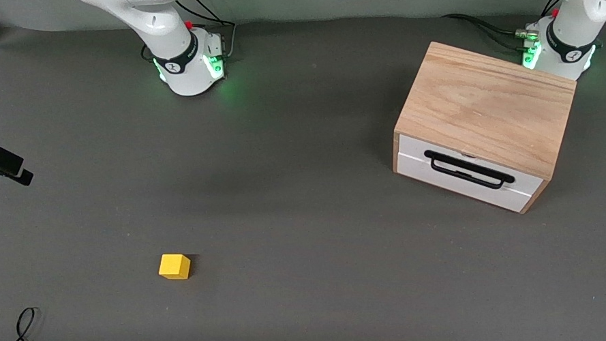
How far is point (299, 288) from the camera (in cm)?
106.1
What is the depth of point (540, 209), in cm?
110.1
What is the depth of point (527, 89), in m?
0.977
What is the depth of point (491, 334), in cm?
100.2
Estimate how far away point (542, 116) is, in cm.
95.1
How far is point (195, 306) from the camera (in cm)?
104.8
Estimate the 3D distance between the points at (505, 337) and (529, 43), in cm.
80.1
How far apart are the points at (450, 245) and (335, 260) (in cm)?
28.1
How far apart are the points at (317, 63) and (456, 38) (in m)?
0.412
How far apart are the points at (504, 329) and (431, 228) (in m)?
0.287
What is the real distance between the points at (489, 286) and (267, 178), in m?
0.620
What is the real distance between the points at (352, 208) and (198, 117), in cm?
51.6
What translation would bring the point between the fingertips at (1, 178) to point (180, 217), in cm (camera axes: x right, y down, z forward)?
9.4, 5.9, 44.5
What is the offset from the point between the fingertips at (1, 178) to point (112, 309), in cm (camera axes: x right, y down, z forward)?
-3.4, 27.6, 36.7
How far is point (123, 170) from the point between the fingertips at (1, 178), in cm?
51.4
